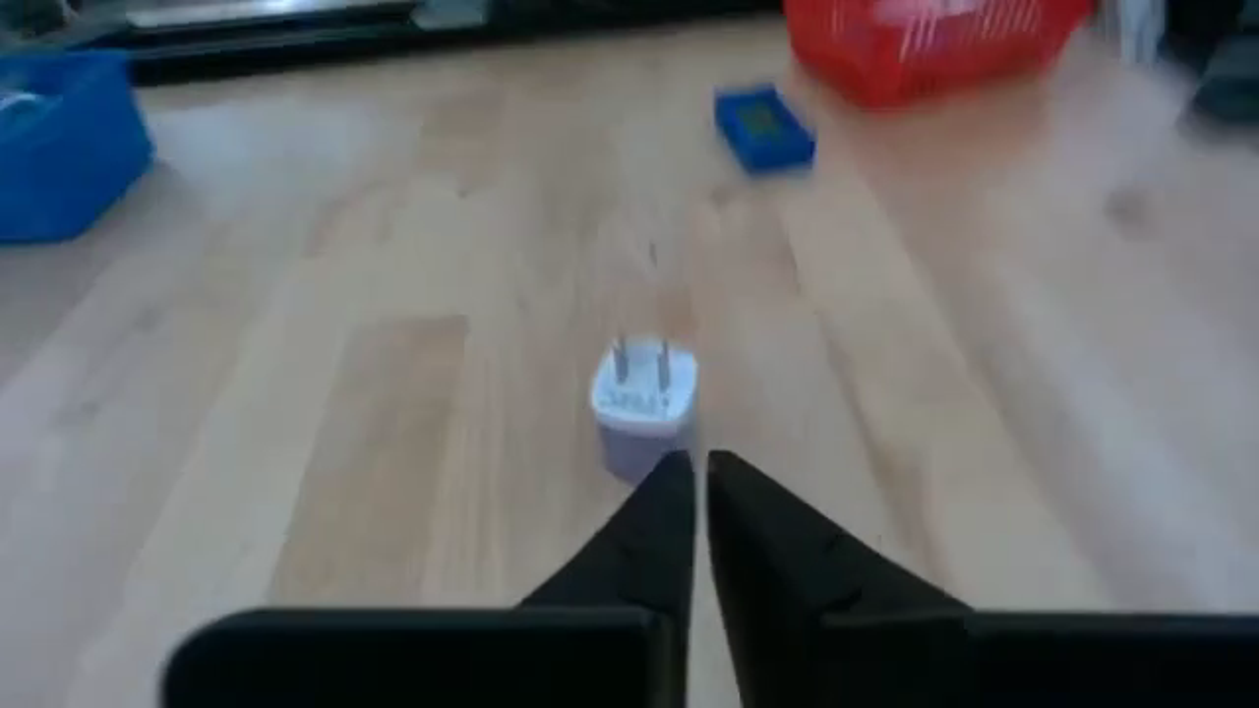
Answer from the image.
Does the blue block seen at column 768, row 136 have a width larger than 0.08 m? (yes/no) no
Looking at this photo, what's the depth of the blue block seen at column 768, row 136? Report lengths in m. approx. 0.317 m
